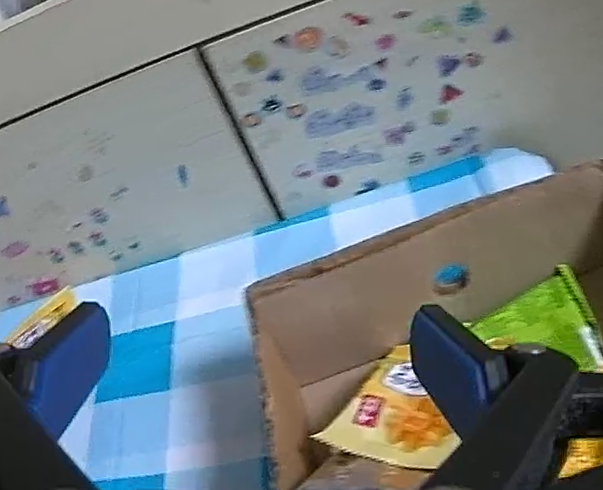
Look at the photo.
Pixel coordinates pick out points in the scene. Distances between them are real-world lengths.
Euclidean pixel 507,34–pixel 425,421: 24.8 cm
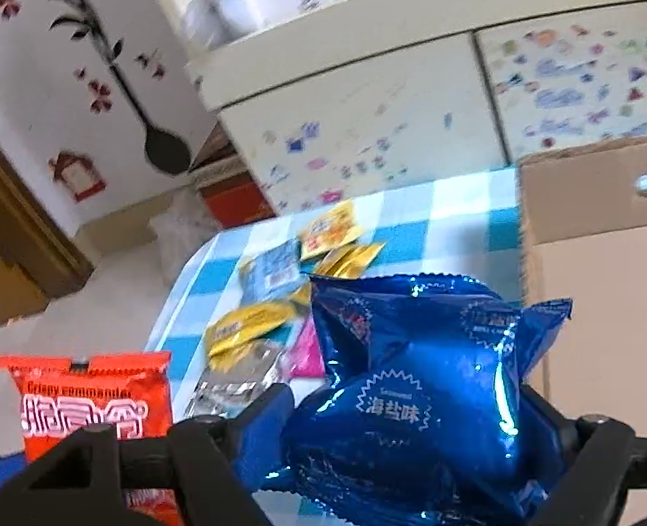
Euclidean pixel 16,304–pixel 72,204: 43.1 cm
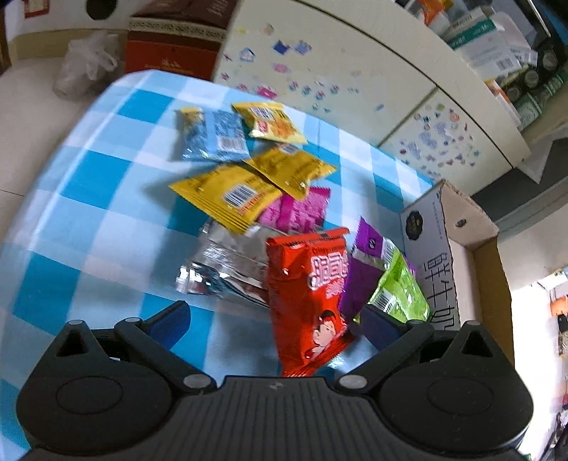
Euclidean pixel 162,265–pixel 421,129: 39.0 cm
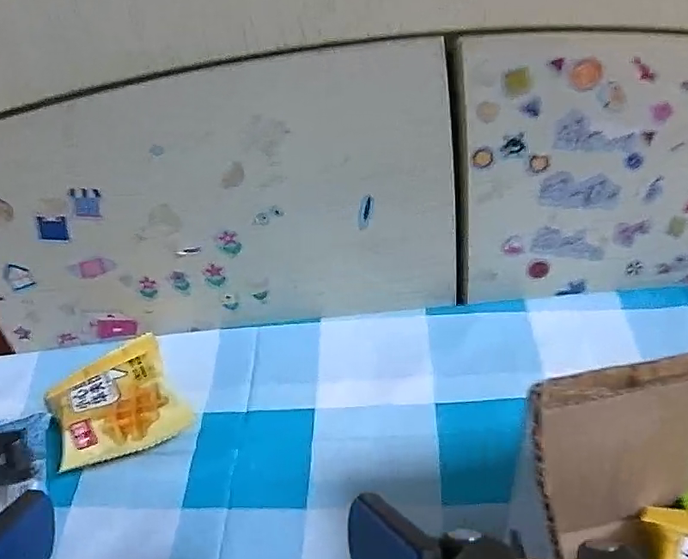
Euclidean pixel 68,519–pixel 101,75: 20.2 cm
